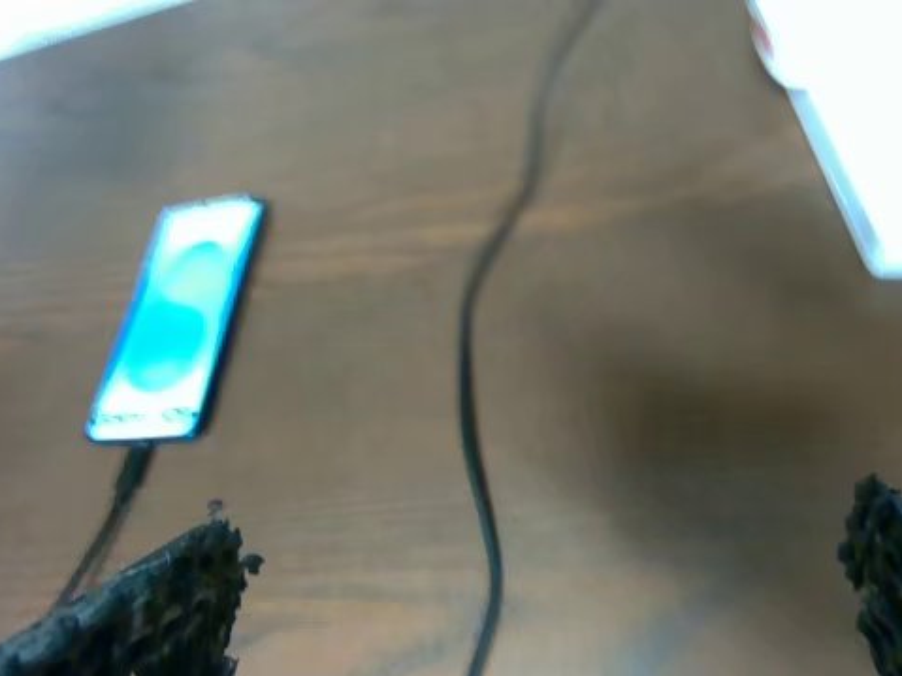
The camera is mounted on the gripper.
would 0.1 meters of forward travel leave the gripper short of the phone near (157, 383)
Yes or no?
yes
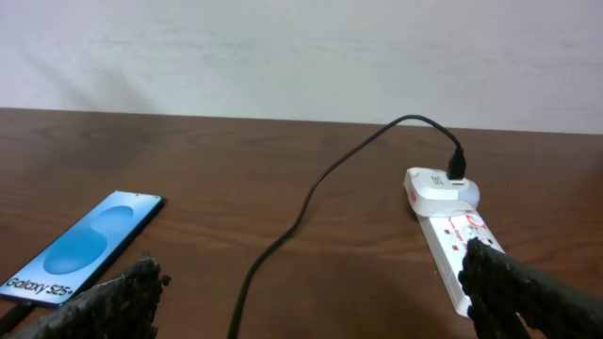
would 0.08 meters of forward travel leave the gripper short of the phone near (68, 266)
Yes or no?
yes
